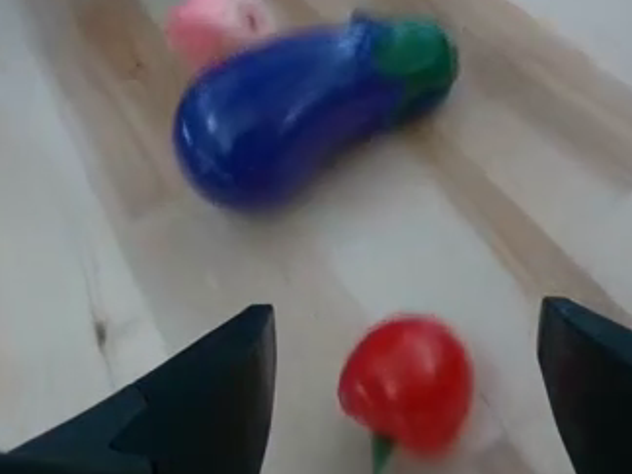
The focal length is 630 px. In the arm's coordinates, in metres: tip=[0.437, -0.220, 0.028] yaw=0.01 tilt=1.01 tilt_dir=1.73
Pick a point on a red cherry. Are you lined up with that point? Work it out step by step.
Red cherry: at (406, 383)
Going straight down, the gripper lands at: (414, 356)
Error right in the image: about -0.002 m
Error up in the image: about -0.004 m
Image right, in the arm's axes = (cos(yaw), sin(yaw)) = (cos(0.01), sin(0.01)) = (1.000, 0.010)
Image up, in the arm's axes = (-sin(yaw), cos(yaw)) = (-0.010, 1.000)
Move = error right * image right + error up * image up = -0.002 * (1.000, 0.010) + (-0.004) * (-0.010, 1.000) = (-0.002, -0.004) m
New position = tip + move = (0.437, -0.220) + (-0.002, -0.004) = (0.435, -0.224) m
Distance to move = sqrt((-0.002)^2 + (-0.004)^2) = 0.004 m
Lined up (within 0.02 m)? 0.004 < 0.02, so yes
